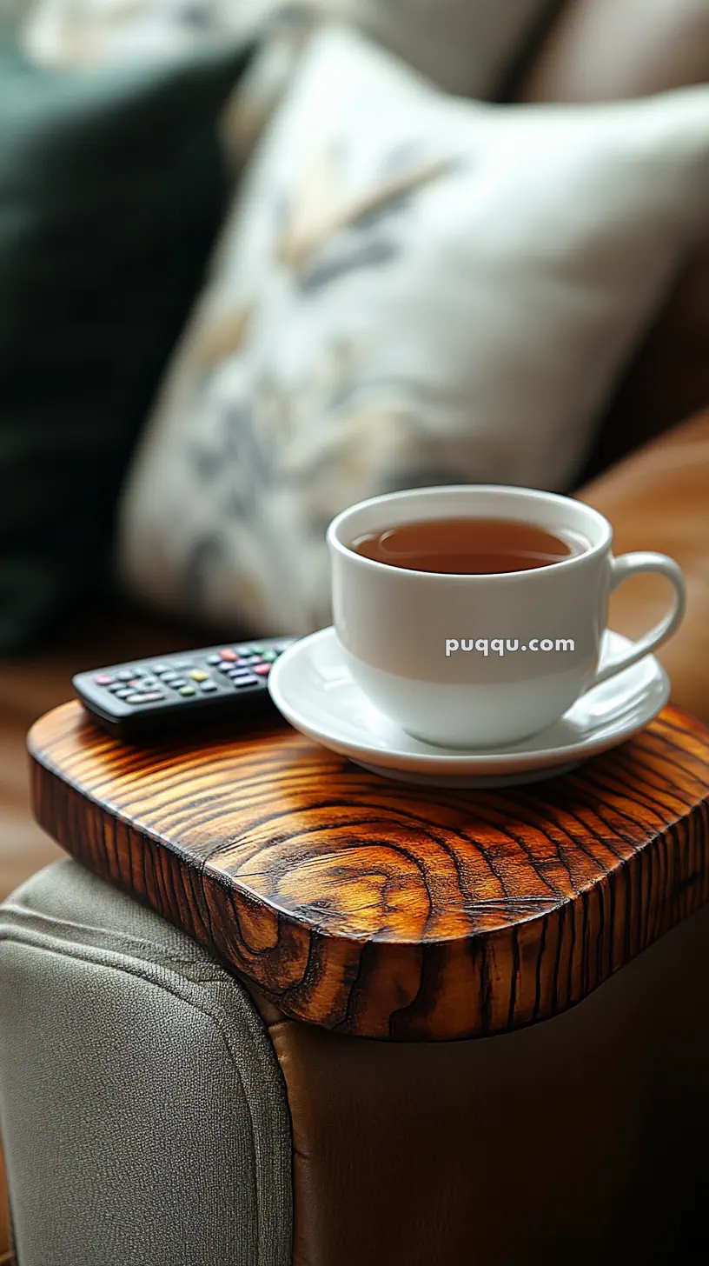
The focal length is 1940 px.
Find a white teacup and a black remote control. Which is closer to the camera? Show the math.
White teacup: pixel (482, 614), depth: about 67.1 cm
Black remote control: pixel (182, 688), depth: about 75.4 cm
Depths: 67.1 < 75.4
Closer to the camera: white teacup
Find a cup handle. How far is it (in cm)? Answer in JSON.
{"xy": [664, 624], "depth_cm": 73.9}
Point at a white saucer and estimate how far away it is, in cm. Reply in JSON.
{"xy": [417, 761], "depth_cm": 67.9}
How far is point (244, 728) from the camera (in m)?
0.752
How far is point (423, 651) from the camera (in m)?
0.680
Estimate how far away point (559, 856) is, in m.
0.652
